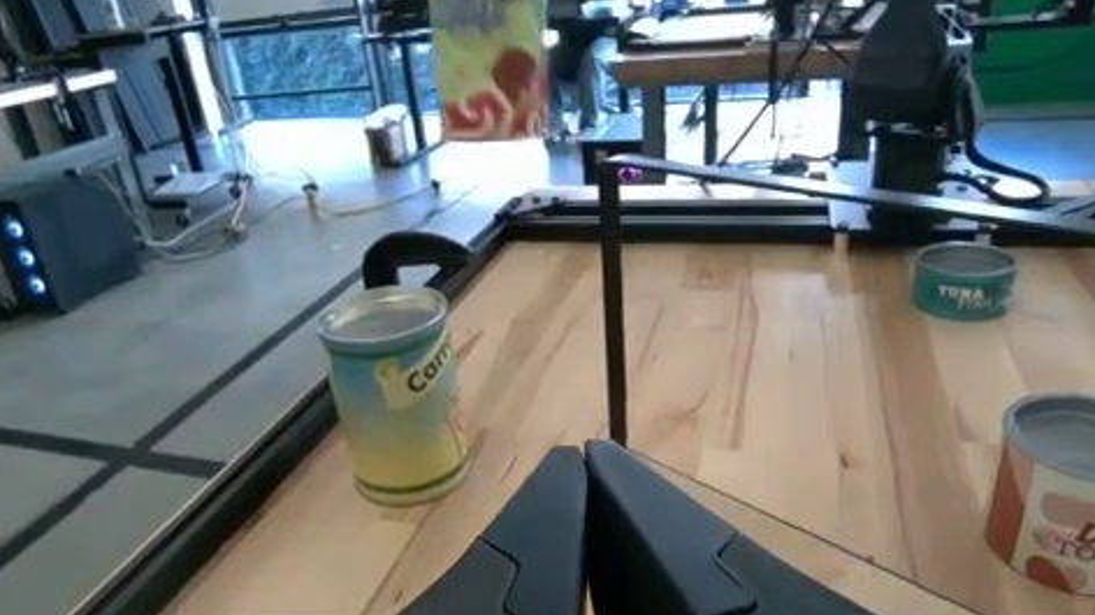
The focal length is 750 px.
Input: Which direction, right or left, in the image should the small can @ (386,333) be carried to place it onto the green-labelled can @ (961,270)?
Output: right
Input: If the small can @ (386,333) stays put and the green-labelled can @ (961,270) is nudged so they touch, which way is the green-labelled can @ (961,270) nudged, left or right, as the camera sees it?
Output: left
